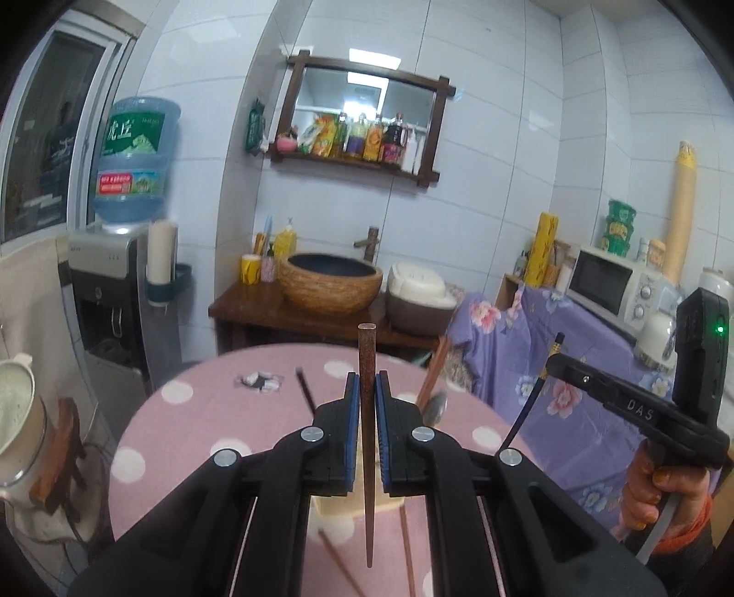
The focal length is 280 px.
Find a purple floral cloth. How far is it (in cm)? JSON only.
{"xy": [596, 348], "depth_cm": 71.8}
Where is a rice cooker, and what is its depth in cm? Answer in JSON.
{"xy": [420, 298], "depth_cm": 85.4}
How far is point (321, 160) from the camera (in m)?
1.06
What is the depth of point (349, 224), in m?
1.23
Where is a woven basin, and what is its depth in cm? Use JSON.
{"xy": [330, 284], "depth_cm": 87.0}
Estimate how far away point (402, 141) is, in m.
1.02
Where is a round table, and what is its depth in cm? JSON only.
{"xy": [193, 413], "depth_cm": 41.6}
